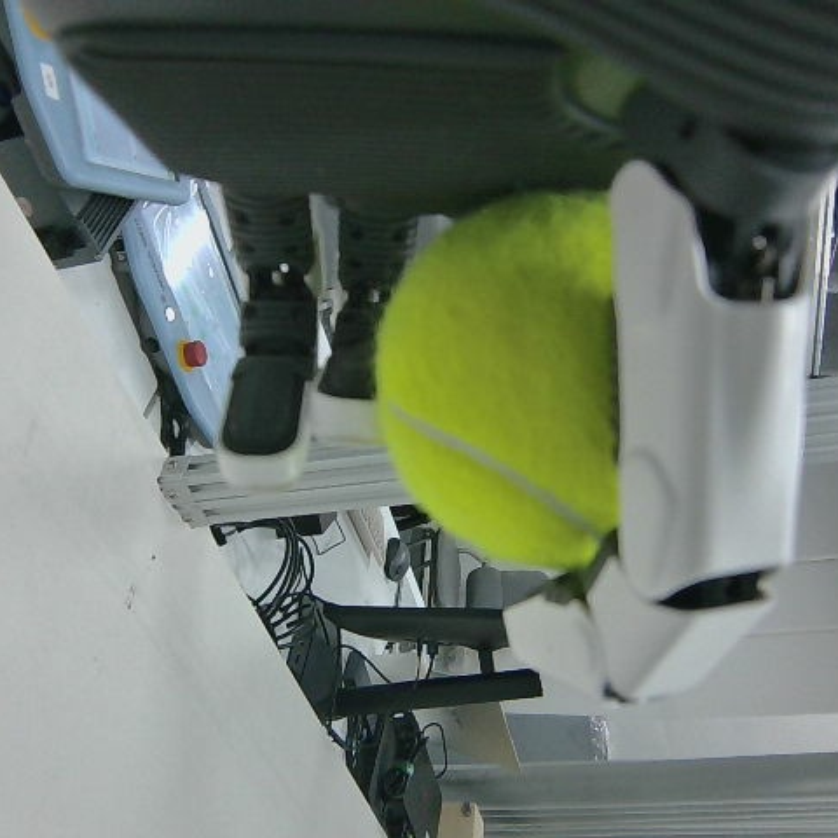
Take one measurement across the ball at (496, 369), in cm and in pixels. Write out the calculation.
Real size ~ 5.1 cm
Endpoints: (492, 204), (501, 560)
Size in the image = sqrt((501 - 492)**2 + (560 - 204)**2) = 356 px
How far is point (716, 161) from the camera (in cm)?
7.4
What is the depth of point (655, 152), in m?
0.079
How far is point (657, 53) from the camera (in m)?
0.066
